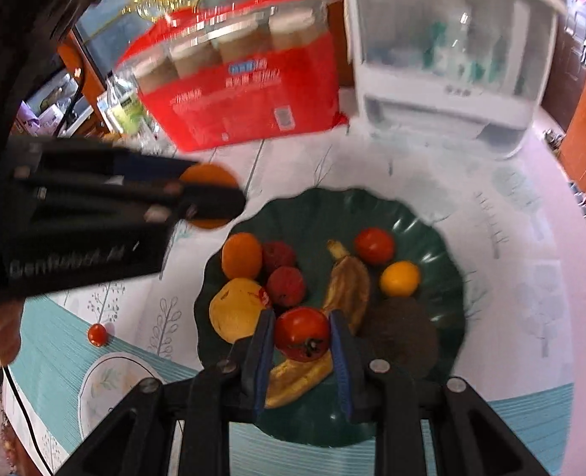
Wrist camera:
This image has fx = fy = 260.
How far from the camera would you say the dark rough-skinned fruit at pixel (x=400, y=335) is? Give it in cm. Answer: 15.1 cm.
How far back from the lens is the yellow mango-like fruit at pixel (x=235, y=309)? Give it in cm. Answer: 18.8 cm.
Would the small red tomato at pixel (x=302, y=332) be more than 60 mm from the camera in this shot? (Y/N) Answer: Y.
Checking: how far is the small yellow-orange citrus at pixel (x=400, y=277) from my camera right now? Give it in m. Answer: 0.195 m.
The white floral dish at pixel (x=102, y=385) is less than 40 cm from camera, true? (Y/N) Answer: Y.
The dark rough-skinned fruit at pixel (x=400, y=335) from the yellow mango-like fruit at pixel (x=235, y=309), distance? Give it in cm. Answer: 12.1 cm.
